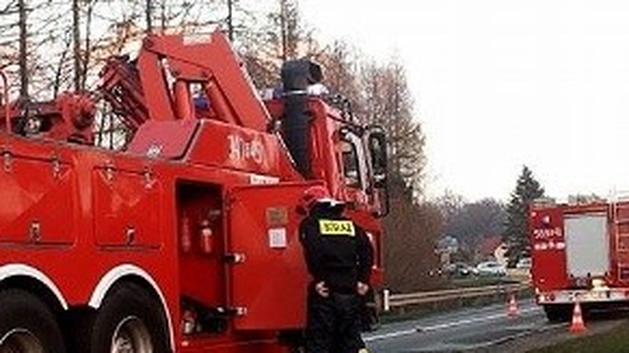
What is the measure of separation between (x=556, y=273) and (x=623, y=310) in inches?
114

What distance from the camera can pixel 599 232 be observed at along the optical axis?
25.7 m

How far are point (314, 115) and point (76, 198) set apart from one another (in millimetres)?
4870

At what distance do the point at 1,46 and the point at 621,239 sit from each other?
1366 centimetres

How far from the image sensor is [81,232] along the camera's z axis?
8.61 metres

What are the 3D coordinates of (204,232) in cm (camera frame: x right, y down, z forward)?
(-99, 51, 1067)

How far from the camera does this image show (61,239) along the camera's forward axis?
8428 millimetres

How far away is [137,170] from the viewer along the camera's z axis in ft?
30.8

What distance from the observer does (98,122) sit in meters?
11.2

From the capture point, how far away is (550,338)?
19293 mm

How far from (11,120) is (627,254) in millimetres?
18697

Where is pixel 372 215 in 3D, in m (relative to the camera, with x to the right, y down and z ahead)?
(0.68, 0.46, 13.91)

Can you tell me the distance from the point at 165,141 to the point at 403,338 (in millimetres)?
13264

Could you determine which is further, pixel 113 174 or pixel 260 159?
pixel 260 159

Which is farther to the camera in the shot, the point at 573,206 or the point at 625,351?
the point at 573,206

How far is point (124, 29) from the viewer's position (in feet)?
85.9

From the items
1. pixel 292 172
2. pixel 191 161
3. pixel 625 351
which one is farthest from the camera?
pixel 625 351

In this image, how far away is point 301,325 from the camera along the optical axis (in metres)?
11.2

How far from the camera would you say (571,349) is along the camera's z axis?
1659cm

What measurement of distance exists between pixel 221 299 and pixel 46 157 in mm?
2839

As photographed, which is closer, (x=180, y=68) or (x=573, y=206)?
(x=180, y=68)

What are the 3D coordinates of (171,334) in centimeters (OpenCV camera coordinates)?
(-117, 129, 968)

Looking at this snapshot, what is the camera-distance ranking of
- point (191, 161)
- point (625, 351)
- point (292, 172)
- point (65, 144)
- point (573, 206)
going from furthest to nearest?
point (573, 206)
point (625, 351)
point (292, 172)
point (191, 161)
point (65, 144)
